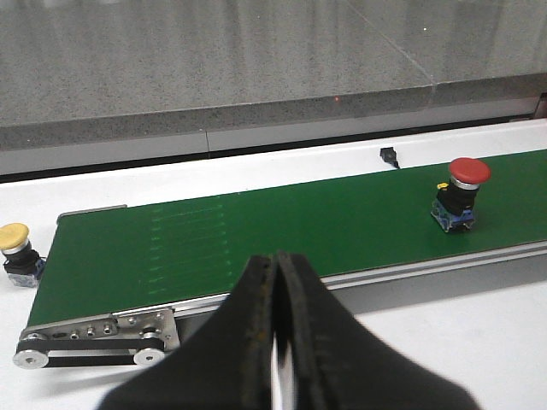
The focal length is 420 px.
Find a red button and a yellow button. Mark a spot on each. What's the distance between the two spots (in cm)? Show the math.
Red button: at (459, 195), depth ≈ 42.0 cm
Yellow button: at (17, 254), depth ≈ 46.3 cm
Difference across the image ≈ 47.0 cm
Depth difference = 46.3 − 42.0 = 4.3 cm
Total distance = √(difference across the image² + depth difference²) = √(47.0² + 4.3²) = 47.2 cm
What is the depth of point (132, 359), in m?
0.389
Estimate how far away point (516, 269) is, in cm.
48.9
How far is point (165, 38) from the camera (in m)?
0.871
